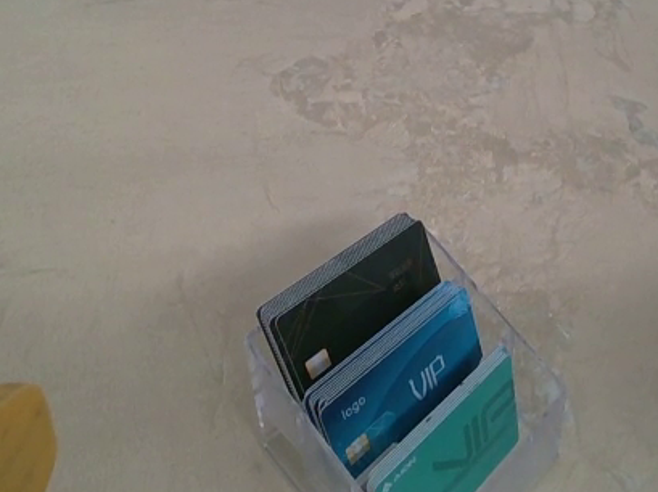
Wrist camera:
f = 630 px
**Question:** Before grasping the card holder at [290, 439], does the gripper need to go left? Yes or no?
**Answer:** Yes

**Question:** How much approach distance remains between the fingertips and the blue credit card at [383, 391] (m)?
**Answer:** 0.118m

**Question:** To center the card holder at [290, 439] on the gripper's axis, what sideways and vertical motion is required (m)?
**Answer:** Left 0.027m, then down 0.140m

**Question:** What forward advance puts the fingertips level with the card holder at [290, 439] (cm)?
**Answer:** 11.5cm

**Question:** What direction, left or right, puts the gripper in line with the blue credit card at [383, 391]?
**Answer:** Right

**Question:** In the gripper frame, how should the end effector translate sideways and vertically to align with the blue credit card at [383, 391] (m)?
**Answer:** Right 0.011m, then down 0.116m

